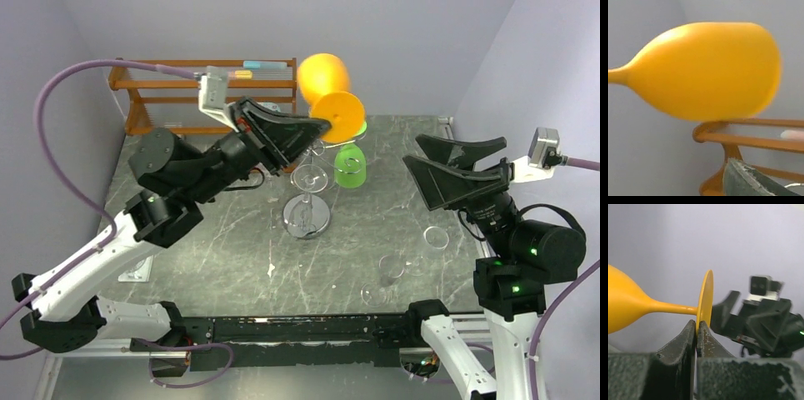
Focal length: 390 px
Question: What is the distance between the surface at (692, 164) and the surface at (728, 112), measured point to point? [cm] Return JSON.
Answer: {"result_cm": 83.0}

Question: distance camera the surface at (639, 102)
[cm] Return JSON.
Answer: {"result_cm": 99.7}

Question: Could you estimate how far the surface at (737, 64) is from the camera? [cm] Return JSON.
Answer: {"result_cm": 26.6}

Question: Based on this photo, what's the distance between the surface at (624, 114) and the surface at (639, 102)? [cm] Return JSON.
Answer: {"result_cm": 5.3}

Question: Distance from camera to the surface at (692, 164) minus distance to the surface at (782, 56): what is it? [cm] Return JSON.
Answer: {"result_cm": 18.3}

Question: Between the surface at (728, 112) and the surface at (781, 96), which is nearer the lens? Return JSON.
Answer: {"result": "surface at (728, 112)"}

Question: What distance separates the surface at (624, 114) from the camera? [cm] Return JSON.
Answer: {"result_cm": 96.8}

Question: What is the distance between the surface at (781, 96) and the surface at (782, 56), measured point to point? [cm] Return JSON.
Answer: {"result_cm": 10.5}

